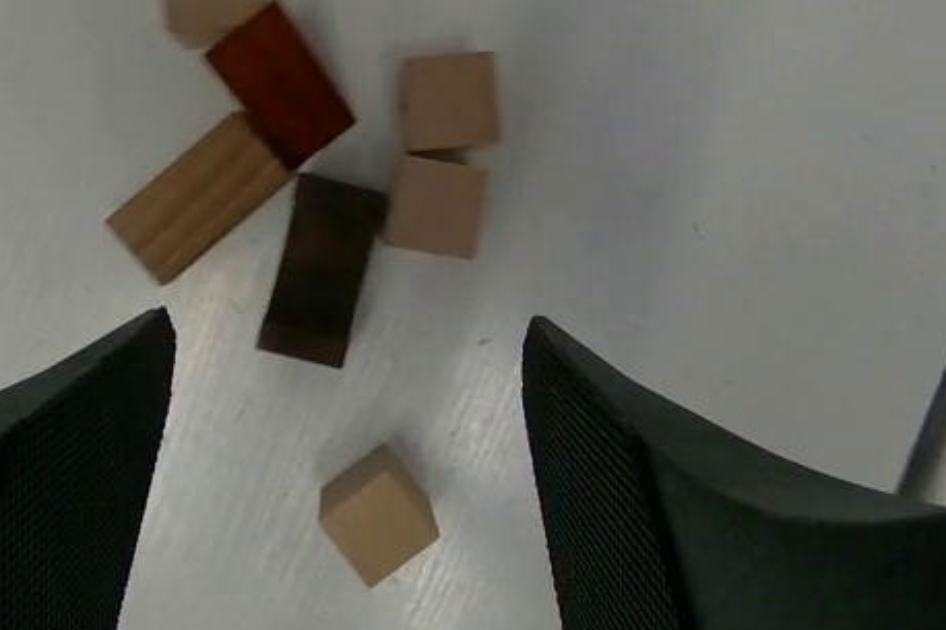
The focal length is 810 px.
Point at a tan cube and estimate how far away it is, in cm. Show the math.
Position in the image: (374, 511)
Opposite edges: (345, 471), (408, 560)
Apparent span = sqrt((408 - 345)**2 + (560 - 471)**2) = 109 px
Real span ~ 3.7 cm
Distance = focal length * real span / apparent span = 810 * 3.7 / 109 = 27.5 cm
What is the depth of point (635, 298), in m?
0.294
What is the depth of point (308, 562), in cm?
29.5
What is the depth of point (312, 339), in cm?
26.5
